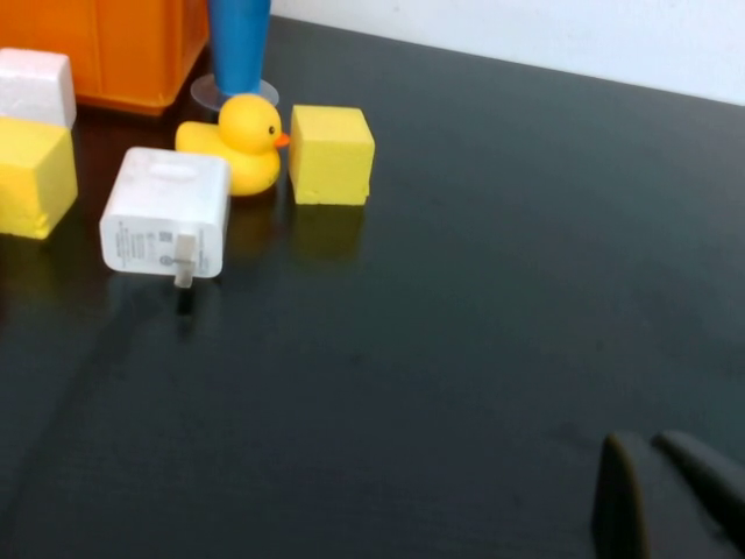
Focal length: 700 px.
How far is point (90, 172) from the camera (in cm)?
36.0
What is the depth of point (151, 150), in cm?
32.8
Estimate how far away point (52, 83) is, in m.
0.352
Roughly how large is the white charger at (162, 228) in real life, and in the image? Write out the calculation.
Actual size ≈ 5.9 cm
Opposite edges: (157, 274), (172, 152)
Size in the image = sqrt((172 - 157)^2 + (274 - 152)^2) = 123 px
